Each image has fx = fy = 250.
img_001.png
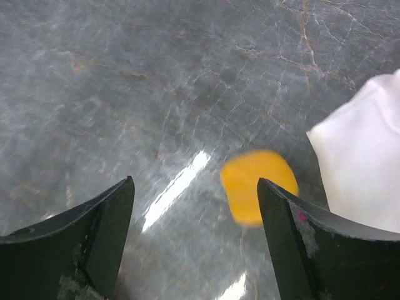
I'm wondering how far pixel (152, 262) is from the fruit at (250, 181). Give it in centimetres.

14.6 centimeters

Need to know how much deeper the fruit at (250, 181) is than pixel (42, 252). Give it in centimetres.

14.0 centimeters

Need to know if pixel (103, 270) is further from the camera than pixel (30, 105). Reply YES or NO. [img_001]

NO

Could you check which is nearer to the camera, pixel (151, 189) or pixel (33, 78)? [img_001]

pixel (151, 189)

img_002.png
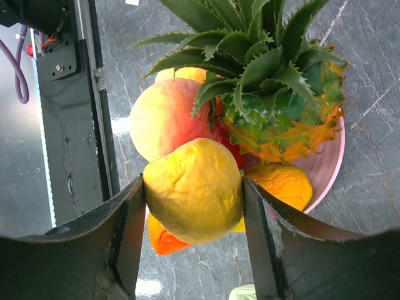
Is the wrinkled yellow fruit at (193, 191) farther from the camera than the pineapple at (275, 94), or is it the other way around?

the pineapple

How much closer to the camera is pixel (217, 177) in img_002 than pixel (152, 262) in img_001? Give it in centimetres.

13.6 centimeters

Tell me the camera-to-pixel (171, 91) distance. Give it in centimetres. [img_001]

27.5 centimeters

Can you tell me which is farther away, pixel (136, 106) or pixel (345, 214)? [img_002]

pixel (345, 214)

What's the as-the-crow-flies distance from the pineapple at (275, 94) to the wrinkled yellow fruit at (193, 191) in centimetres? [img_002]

7.5 centimeters

